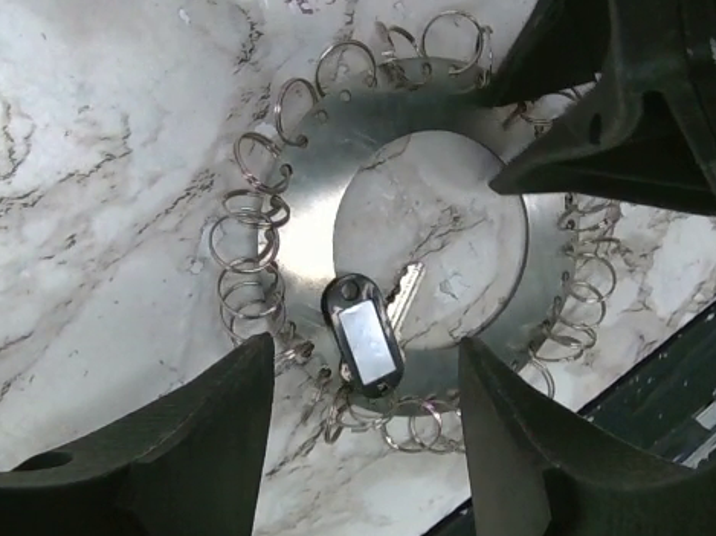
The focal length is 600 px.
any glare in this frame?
Yes, there's a bright reflection on the left side of the metal ring.
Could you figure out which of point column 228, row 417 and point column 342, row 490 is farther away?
Point column 342, row 490.
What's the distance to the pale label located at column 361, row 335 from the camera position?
224 millimetres.
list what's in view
A metal ring with wire loops, a black key tag, a key, a marbled surface, and dark gripper parts.
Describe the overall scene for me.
A flat metal ring with small wire loops threaded around its edge lies on a white marbled surface. A black key tag with a blank pale insert rests on the ring's lower part, with a key beside it. Dark gripper parts come in from the bottom and the upper right.
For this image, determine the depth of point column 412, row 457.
245 millimetres.
